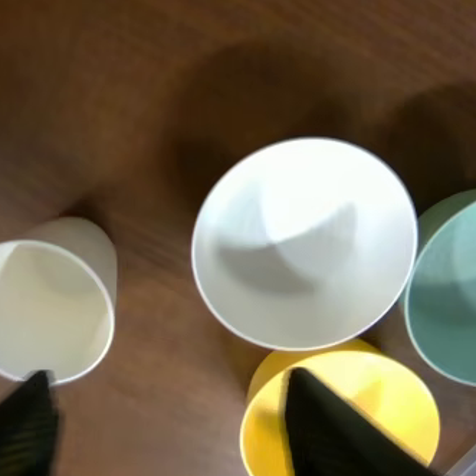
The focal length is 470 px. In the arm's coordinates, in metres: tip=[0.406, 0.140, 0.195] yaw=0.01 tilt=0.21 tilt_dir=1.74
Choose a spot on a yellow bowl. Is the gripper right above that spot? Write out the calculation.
Yellow bowl: at (373, 383)
Spot straight below the gripper: (185, 200)
Offset right in the image ≈ 0.131 m
Offset up in the image ≈ -0.123 m
Image right, in the arm's axes = (cos(yaw), sin(yaw)) = (cos(0.01), sin(0.01)) = (1.000, 0.010)
Image up, in the arm's axes = (-sin(yaw), cos(yaw)) = (-0.010, 1.000)
Move = offset right · image right + offset up · image up = 0.131 · (1.000, 0.010) + (-0.123) · (-0.010, 1.000) = (0.132, -0.122) m
New position = tip + move = (0.406, 0.140) + (0.132, -0.122) = (0.538, 0.018) m
Distance to move = √(0.132² + (-0.122)²) = 0.180 m
Lined up (within 0.02 m)? 0.180 ≥ 0.02, so no
